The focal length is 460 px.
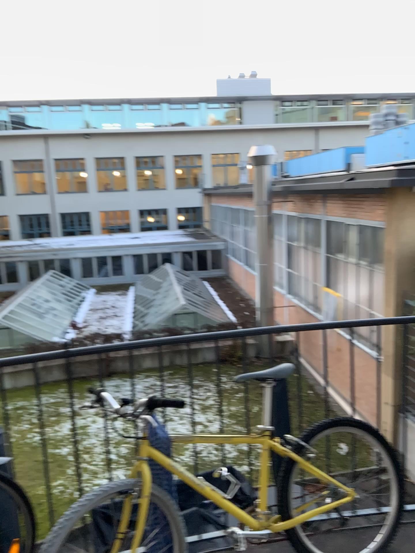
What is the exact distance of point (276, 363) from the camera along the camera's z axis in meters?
2.11

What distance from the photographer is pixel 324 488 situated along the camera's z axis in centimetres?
199

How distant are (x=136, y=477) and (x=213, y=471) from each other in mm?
330

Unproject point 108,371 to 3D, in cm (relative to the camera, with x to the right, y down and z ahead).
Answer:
(-41, 43, 194)

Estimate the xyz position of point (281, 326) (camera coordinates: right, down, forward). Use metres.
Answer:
(0.34, 0.25, 2.11)

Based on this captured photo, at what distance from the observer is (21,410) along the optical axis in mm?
1877

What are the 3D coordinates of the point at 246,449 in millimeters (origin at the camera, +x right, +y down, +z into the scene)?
(170, 765, 1977)

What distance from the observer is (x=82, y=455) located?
1.97 metres

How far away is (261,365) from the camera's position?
2.10 metres

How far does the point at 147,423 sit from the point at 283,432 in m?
0.63

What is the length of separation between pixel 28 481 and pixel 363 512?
1501mm

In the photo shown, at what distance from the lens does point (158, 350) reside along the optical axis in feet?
6.52

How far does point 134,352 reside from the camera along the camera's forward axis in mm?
1962

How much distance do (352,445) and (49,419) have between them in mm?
1356

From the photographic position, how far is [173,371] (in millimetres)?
2021

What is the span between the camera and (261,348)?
2105 millimetres

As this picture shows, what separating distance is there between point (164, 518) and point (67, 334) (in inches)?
33.6
